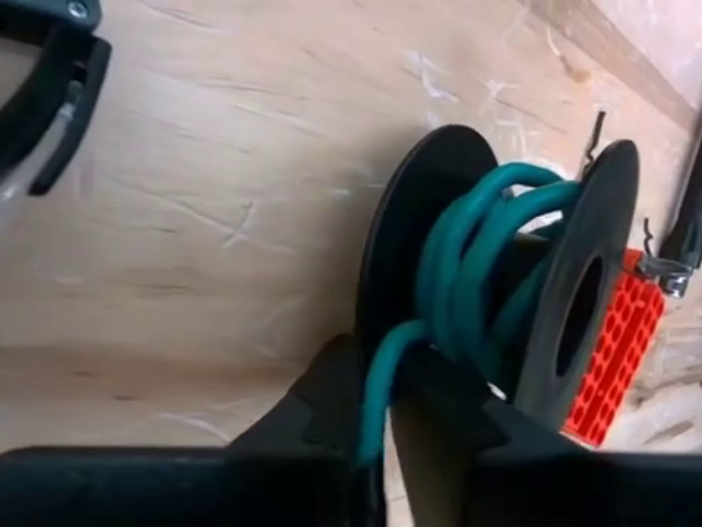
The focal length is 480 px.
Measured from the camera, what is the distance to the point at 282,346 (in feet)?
0.315

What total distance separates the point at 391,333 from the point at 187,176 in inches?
1.95

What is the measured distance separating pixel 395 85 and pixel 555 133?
6.7cm

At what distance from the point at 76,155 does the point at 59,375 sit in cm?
3.4

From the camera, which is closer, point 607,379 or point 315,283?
point 315,283

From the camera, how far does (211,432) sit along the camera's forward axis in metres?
0.089

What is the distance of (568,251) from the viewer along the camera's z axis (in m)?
0.099

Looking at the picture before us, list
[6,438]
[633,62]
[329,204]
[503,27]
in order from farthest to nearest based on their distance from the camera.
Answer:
[633,62] > [503,27] > [329,204] > [6,438]

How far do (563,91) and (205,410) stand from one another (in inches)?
5.11

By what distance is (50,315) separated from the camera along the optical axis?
0.221 feet

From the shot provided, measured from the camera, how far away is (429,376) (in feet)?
0.257

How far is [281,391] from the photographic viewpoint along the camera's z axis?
3.86 inches

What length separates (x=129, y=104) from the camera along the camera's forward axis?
7.0 centimetres

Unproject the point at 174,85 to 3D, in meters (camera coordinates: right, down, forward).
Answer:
(-0.028, -0.028, 0.074)

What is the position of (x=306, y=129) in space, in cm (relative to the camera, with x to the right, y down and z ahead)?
(-0.8, -2.5, 8.8)

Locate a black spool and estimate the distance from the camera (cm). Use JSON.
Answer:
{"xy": [555, 325], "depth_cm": 10.3}

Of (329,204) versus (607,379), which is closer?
(329,204)

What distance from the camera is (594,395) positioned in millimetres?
170
